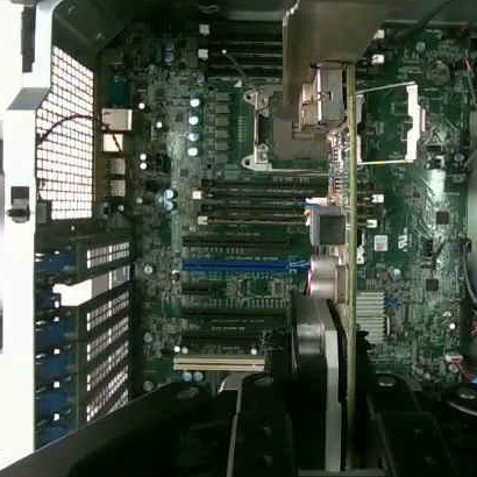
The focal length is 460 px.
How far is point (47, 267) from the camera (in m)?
0.260
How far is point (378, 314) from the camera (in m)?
0.390
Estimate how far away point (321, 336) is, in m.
0.122
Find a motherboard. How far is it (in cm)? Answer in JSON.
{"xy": [218, 179], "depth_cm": 38.7}
